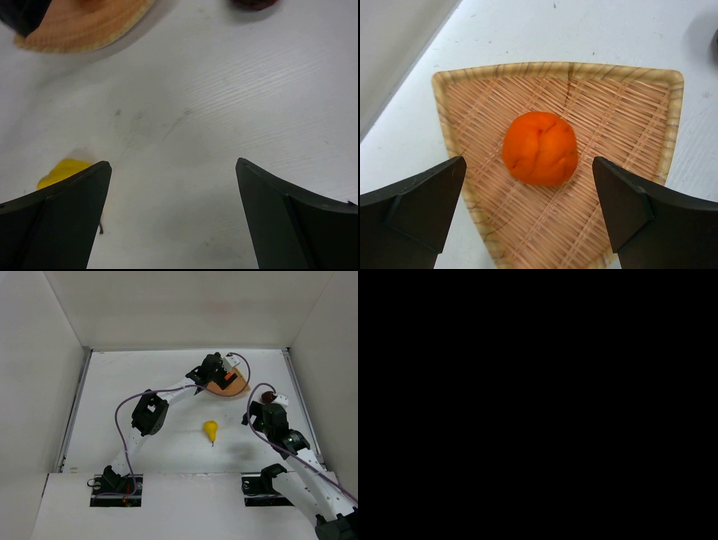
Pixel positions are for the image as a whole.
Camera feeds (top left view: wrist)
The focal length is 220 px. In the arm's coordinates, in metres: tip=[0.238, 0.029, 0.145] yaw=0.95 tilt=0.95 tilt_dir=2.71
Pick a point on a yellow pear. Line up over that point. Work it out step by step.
Yellow pear: at (61, 171)
Going straight down, the gripper lands at: (203, 157)
Gap right in the picture ~ -0.183 m
Gap up in the picture ~ -0.017 m
Picture right, in the arm's axes = (cos(yaw), sin(yaw)) = (cos(0.95), sin(0.95)) = (0.582, 0.813)
Picture up, in the arm's axes = (-sin(yaw), cos(yaw)) = (-0.813, 0.582)
Move = gap right * picture right + gap up * picture up = -0.183 * (0.582, 0.813) + (-0.017) * (-0.813, 0.582) = (-0.093, -0.159) m
Goal = tip + move = (0.238, 0.029) + (-0.093, -0.159) = (0.145, -0.130) m
Length of the move = sqrt((-0.093)**2 + (-0.159)**2) = 0.184 m
Lined up before the move (within 0.02 m)? 0.184 >= 0.02, so no
